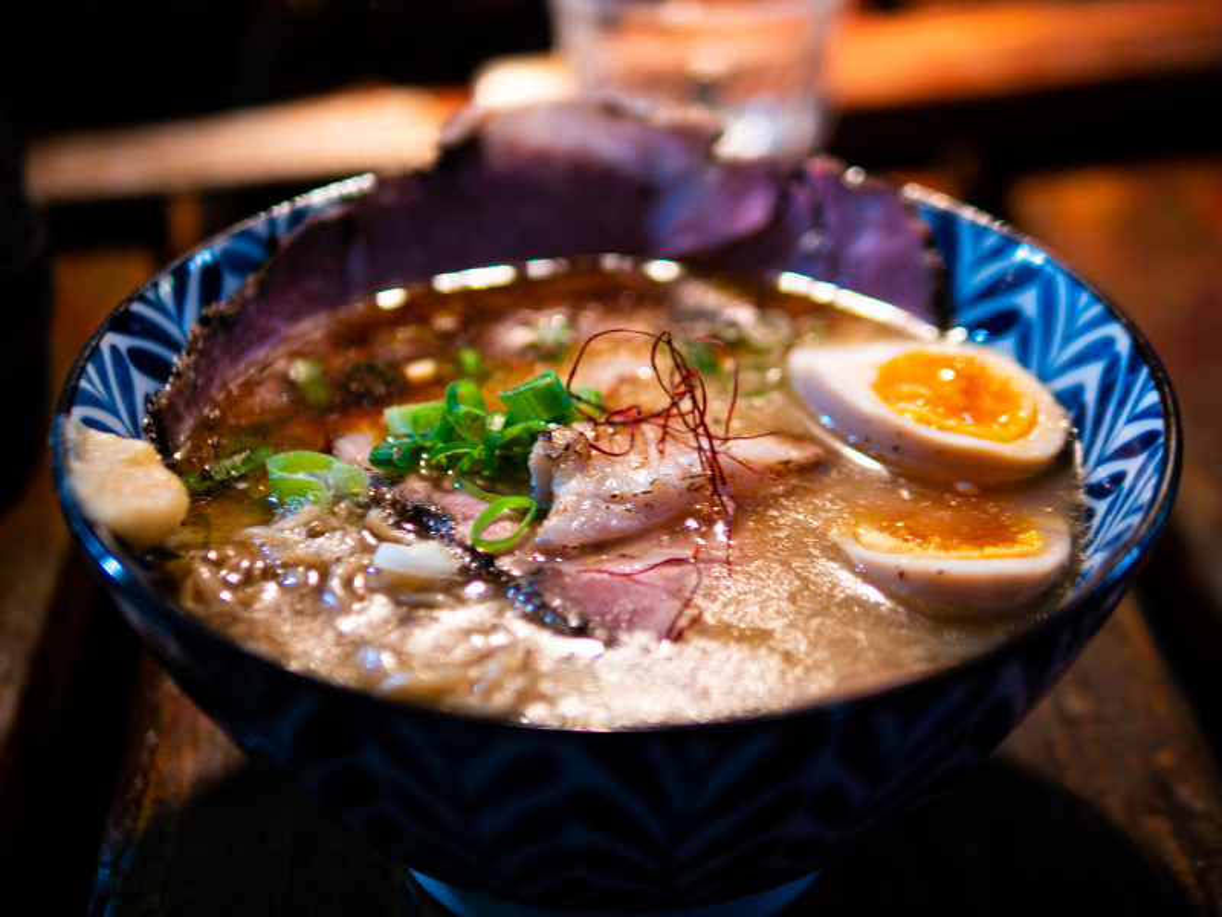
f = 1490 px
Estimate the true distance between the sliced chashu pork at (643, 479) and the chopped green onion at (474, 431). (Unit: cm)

About 3.8 cm apart.

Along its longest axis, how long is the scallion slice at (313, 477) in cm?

2.0 cm, roughly.

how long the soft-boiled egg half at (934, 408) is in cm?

I'd say 6.2 cm.

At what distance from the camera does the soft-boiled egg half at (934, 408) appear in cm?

Estimated at 32.1 cm.

